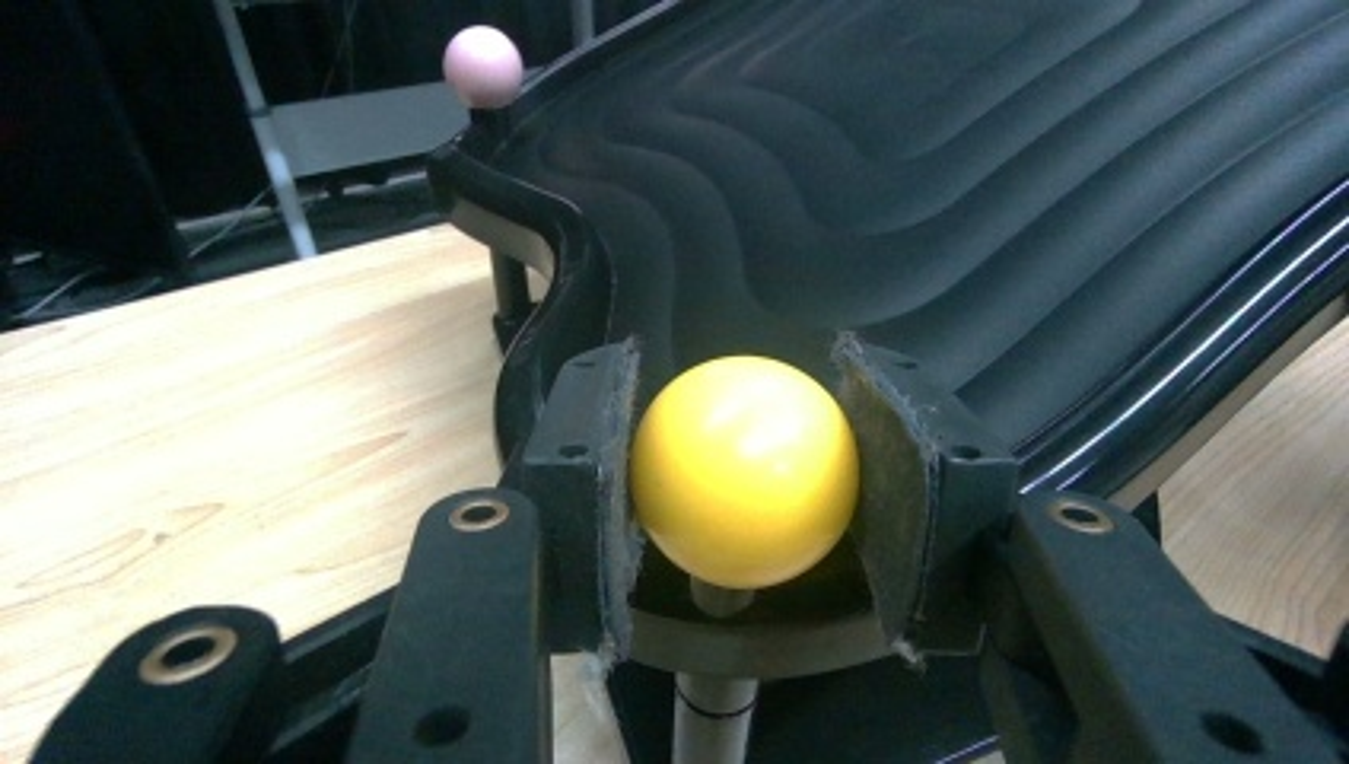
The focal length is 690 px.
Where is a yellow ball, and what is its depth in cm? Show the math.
Position in the image: (742, 472)
Edge pixels: (744, 358), (744, 587)
Span in pixels = 587 − 358 = 229 px
Actual span ≈ 2.9 cm
Distance = focal length × actual span ÷ span in pixels = 690 × 2.9 ÷ 229 = 8.7 cm
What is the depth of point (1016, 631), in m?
0.066
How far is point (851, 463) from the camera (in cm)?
8.8
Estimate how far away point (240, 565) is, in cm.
24.0
